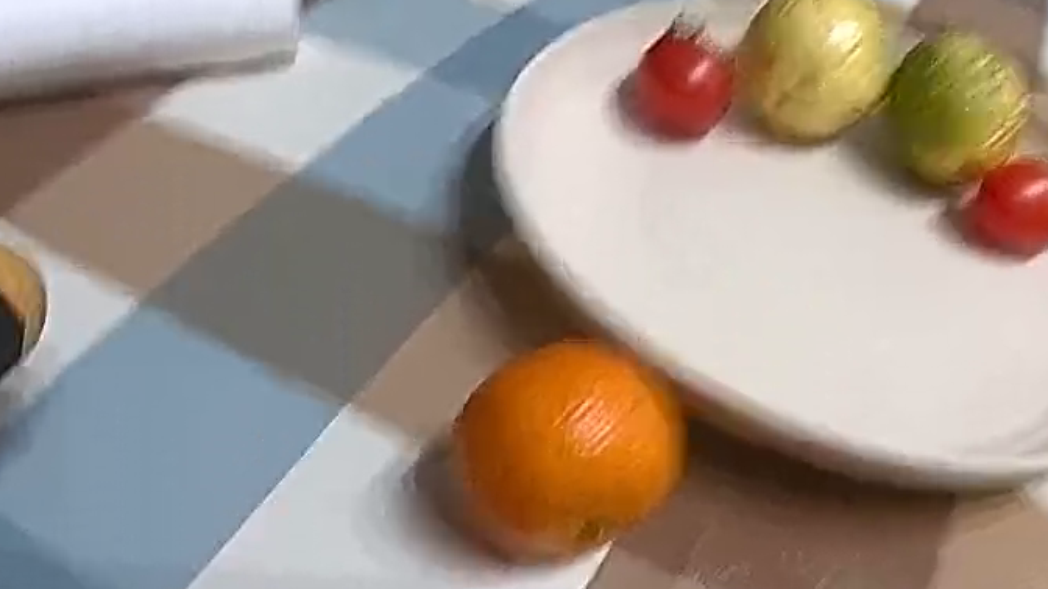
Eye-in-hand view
Cropping away the half of the image with the part of the beige oval plate near x=811, y=296, which half would be kept, right or left?
A. right
B. left
B.
Does the white paper towel roll fail to be farther from the lens than the orange near x=570, y=444?
A. yes
B. no
B.
If a zoomed-in crop is centered on the white paper towel roll and I want it on the orange near x=570, y=444 instead, which way do I slide the crop, left or right?
A. right
B. left
A.
If a flash went off at the camera, which object would its light reach first, the white paper towel roll or the orange near x=570, y=444?
A. the orange
B. the white paper towel roll
A.
Which side of the image, left or right, is farther from the white paper towel roll?
A. left
B. right
B.
